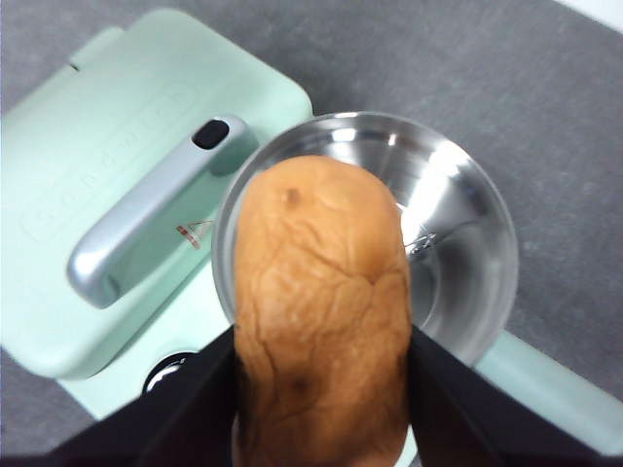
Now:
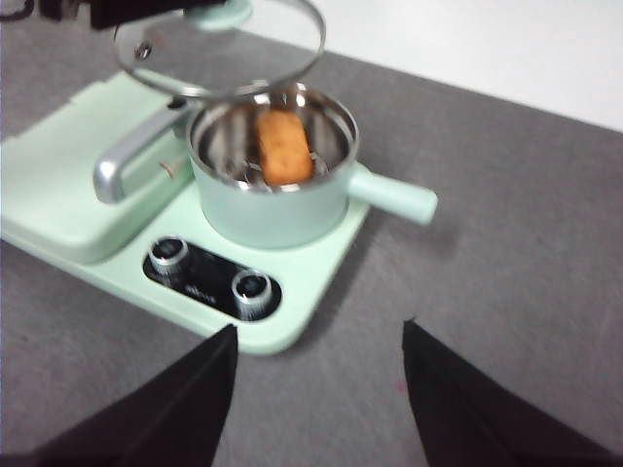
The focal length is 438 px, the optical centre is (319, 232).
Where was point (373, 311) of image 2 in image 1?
out of view
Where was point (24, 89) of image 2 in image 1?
out of view
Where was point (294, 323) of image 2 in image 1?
out of view
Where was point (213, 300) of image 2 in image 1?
out of view
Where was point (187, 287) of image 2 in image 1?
hidden
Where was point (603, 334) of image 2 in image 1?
out of view
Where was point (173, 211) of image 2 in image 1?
[198, 292]
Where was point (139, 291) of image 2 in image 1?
hidden
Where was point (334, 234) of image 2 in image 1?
hidden
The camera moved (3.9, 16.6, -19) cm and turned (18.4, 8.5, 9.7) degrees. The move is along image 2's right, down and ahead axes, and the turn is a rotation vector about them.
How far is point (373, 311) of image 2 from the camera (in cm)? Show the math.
Same point in image 1: out of view, so can't triangulate
Depth by eye ≈ 44.7 cm
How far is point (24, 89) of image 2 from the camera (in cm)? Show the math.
Same point in image 1: out of view, so can't triangulate
Depth by eye ≈ 64.5 cm
